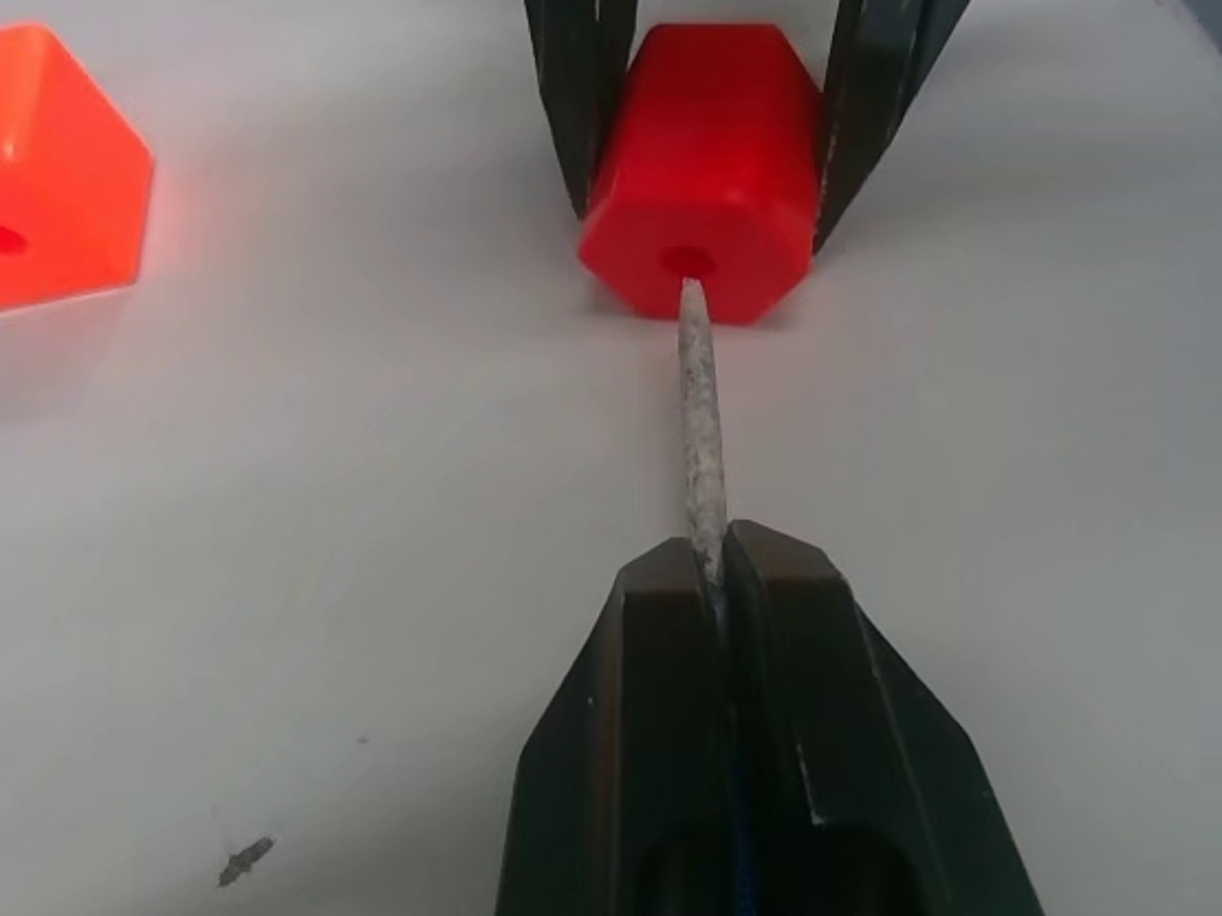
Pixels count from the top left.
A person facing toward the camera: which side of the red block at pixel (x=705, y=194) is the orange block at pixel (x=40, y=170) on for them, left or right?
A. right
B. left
A.
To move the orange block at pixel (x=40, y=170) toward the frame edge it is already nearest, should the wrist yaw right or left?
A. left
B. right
B.
